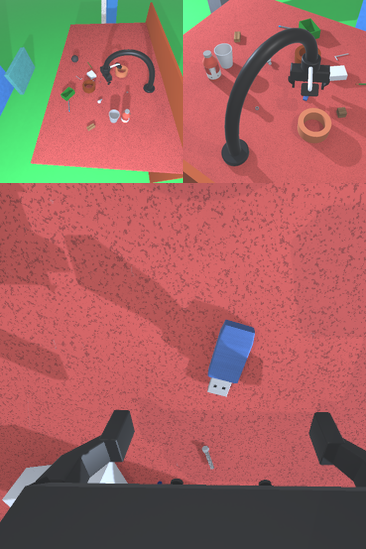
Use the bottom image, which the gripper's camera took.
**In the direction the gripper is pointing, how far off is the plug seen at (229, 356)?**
1 centimetre

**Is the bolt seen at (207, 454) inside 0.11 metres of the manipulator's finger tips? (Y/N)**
Y

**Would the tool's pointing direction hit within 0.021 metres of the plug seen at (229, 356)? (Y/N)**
N

